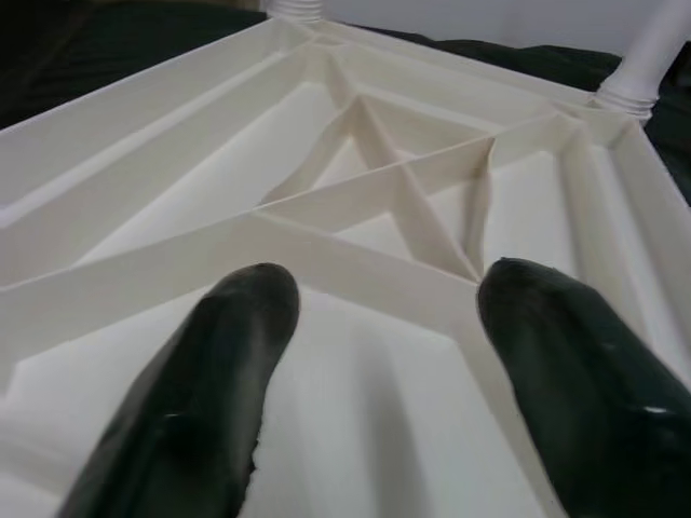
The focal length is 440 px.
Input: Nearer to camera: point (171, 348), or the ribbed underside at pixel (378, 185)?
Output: The nearer one is point (171, 348).
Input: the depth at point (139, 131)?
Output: About 227 mm.
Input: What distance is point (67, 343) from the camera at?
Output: Roughly 145 mm.
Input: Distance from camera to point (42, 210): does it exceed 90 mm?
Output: Yes.
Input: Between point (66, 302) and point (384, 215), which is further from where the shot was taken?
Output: It would be point (384, 215).
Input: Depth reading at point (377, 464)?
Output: I'd estimate 127 mm.
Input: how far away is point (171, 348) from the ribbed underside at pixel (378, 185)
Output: It's about 157 mm.
